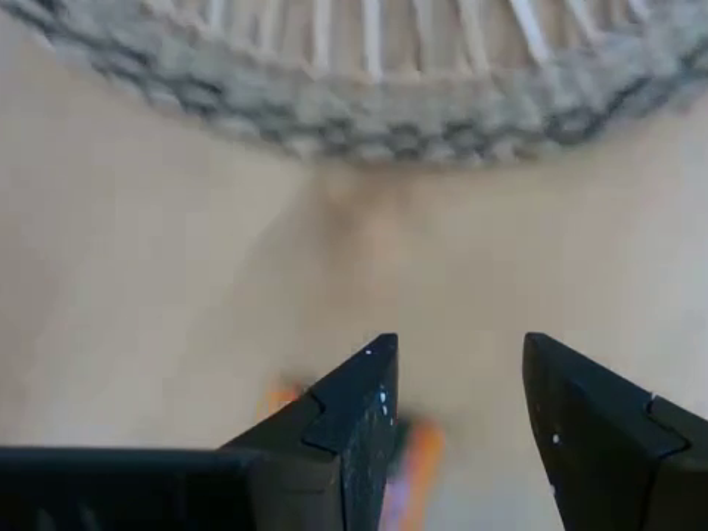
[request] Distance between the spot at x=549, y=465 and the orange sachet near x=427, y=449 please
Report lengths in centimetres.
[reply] 9.2 cm.
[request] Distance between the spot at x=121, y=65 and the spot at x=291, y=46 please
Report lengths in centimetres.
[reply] 5.2 cm.
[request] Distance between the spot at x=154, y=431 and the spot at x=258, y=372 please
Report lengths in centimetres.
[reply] 4.5 cm.
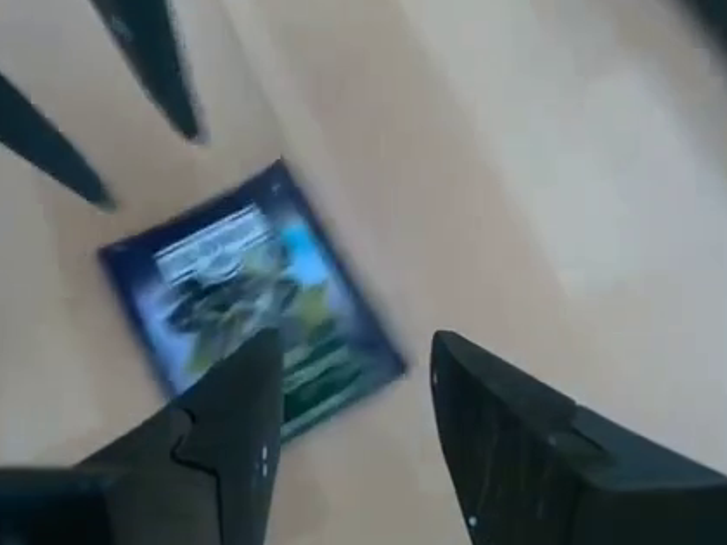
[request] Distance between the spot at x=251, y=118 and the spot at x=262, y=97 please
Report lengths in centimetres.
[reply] 0.9 cm.
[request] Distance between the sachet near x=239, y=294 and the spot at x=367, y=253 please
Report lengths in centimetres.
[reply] 4.1 cm.
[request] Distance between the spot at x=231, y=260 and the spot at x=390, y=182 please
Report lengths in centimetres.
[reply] 5.7 cm.
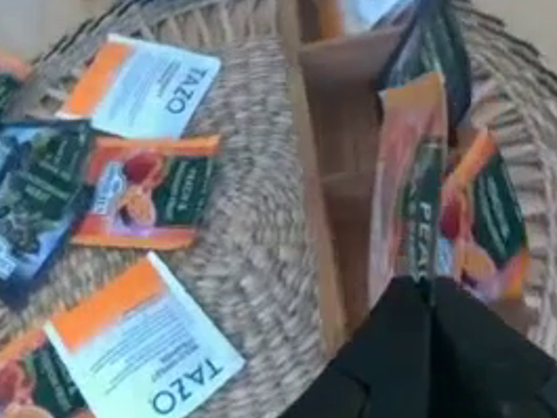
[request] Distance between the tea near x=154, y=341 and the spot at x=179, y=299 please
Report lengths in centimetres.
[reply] 2.4 cm.
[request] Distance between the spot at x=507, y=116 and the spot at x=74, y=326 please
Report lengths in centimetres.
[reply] 24.4 cm.
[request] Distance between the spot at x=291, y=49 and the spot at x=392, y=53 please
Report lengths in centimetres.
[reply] 5.0 cm.
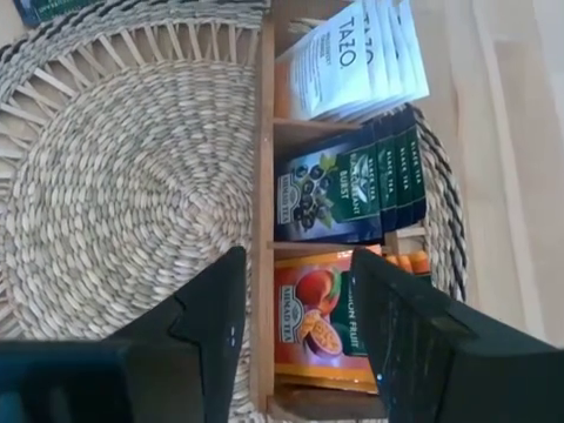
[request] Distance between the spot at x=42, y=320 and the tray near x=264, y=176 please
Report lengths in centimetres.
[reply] 15.6 cm.
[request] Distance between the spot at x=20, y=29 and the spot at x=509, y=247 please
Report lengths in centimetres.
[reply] 39.8 cm.
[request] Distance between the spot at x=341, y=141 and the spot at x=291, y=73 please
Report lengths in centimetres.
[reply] 6.0 cm.
